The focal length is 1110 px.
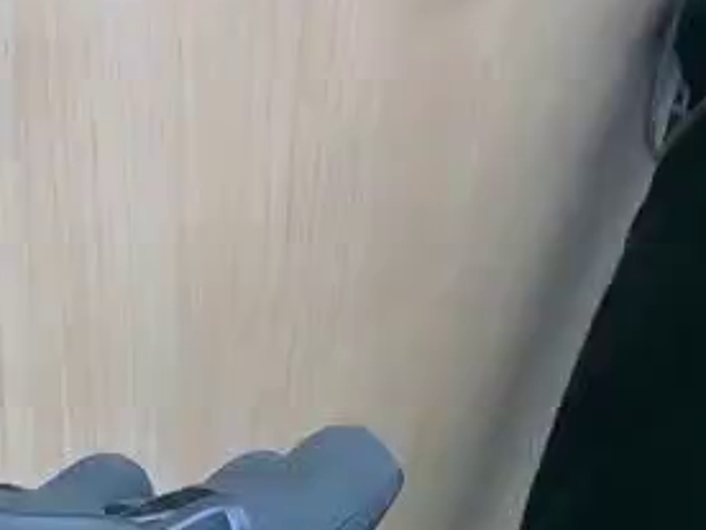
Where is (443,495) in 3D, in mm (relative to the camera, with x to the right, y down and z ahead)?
(47, 131, 677)

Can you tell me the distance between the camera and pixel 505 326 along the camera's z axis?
0.645m

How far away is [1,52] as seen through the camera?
0.827 ft

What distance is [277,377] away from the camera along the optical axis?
0.444 metres

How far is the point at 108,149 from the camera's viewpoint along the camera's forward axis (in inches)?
11.84

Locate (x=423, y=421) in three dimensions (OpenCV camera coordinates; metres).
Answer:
(0.032, 0.079, 0.600)

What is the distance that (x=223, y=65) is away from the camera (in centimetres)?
33.0

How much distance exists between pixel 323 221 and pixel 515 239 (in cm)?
19.8

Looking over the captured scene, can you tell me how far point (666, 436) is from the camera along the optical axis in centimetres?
56.4

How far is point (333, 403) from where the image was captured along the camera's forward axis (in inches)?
19.65

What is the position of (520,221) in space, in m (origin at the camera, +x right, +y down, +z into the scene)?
(0.081, -0.023, 0.599)

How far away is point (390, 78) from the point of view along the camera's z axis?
1.374 ft

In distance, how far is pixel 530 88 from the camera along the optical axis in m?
0.536
